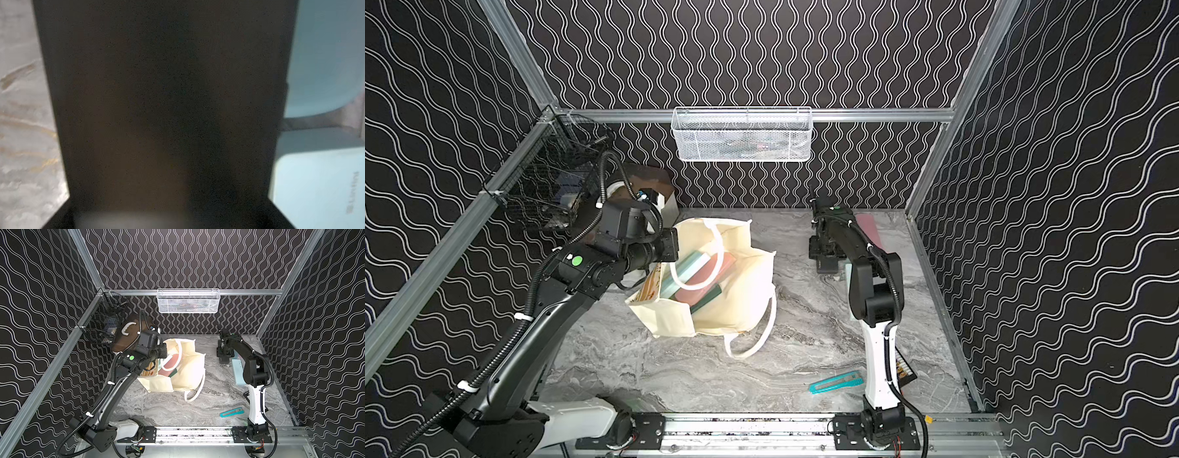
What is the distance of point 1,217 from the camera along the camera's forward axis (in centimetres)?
14.4

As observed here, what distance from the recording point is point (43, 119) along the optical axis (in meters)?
0.127

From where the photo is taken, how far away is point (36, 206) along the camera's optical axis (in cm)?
14.5

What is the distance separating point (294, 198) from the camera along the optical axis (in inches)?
5.72

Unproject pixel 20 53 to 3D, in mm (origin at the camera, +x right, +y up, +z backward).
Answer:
(-88, 31, -112)

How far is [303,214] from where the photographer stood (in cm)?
15.0

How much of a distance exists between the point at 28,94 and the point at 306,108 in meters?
0.163

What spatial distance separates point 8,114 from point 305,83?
0.174 meters

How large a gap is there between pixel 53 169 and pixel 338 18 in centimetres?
19.0

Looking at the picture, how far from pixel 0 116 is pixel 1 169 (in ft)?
0.104

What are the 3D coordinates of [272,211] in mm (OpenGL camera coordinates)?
(30, -30, -83)

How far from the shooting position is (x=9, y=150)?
0.426 feet

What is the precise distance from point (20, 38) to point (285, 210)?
0.179m

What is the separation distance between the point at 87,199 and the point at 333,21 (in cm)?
14.8

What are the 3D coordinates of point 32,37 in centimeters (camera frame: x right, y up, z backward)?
(-8.1, 3.8, -11.0)

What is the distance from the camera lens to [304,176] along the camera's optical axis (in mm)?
141

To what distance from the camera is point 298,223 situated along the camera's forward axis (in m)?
0.152

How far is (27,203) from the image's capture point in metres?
0.144
